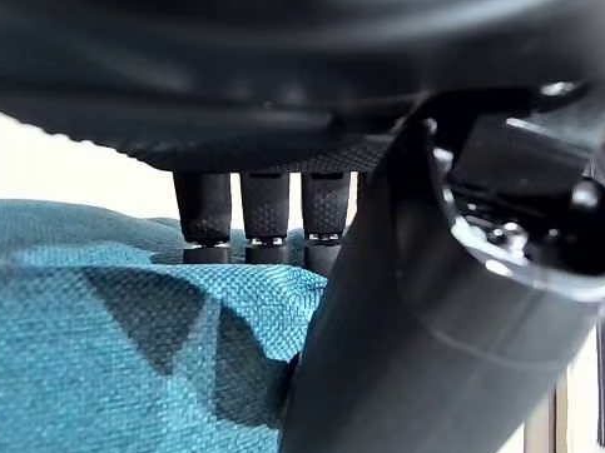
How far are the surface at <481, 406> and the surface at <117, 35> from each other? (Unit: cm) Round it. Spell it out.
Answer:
Eight centimetres.
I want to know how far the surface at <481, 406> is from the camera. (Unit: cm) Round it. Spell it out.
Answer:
Seven centimetres.
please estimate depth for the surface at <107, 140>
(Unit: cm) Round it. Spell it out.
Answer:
Seven centimetres.
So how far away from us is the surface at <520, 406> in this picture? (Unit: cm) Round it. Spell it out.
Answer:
Seven centimetres.
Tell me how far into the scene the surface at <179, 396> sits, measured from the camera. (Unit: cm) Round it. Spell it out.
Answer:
Nine centimetres.
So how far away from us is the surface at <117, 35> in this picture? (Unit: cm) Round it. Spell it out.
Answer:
Five centimetres.
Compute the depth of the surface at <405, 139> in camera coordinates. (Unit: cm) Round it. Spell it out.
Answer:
Seven centimetres.
